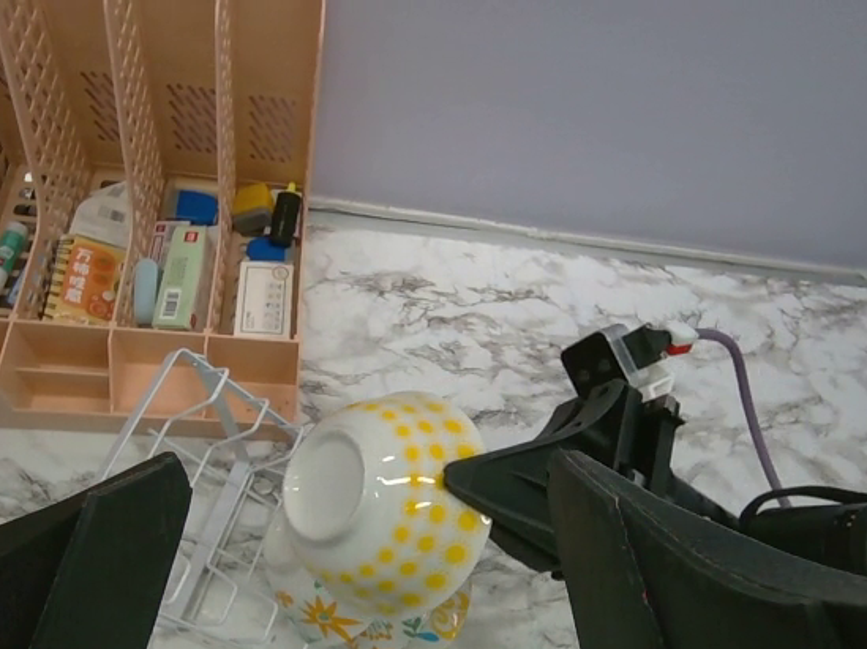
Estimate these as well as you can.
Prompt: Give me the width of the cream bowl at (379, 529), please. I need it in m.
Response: approx. 0.082 meters

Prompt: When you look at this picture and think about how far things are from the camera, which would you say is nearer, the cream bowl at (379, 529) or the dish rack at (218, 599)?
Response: the cream bowl

